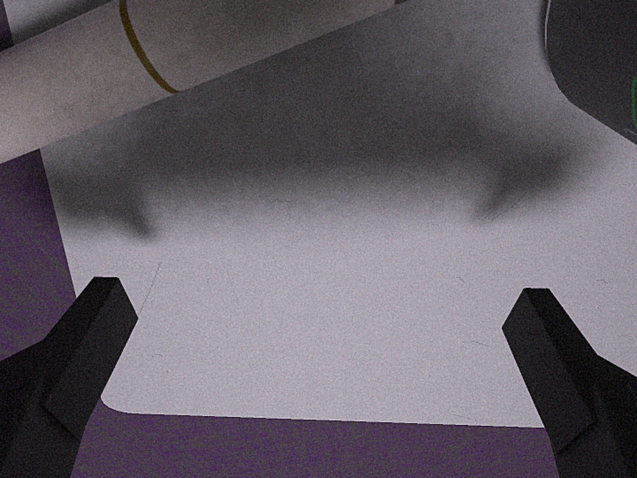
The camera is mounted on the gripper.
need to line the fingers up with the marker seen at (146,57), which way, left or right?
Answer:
Left, no doubt.
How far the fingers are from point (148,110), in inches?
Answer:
That's about 2.6 inches.
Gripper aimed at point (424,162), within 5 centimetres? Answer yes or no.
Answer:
yes
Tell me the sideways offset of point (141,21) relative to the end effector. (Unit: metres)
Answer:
Roughly 0.032 metres left.
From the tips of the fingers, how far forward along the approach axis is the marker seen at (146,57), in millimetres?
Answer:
Something like 9 millimetres.
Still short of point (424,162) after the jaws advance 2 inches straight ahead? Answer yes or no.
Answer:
no
